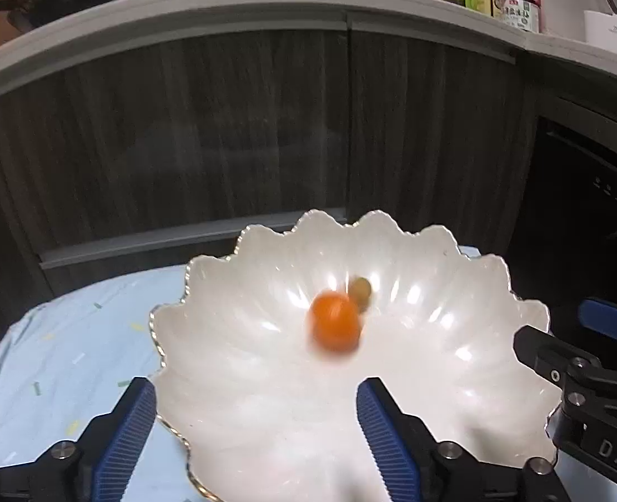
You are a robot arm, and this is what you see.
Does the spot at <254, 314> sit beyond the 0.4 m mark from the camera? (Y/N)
N.

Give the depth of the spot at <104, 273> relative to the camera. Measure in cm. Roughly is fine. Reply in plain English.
The range from the camera to the spot at <104, 273> is 55 cm.

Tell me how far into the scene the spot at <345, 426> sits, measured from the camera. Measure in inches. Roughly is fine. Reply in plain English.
From the lens, the spot at <345, 426> is about 8 in away.

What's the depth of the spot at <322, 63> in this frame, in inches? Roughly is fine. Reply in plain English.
The estimated depth of the spot at <322, 63> from the camera is 18 in.

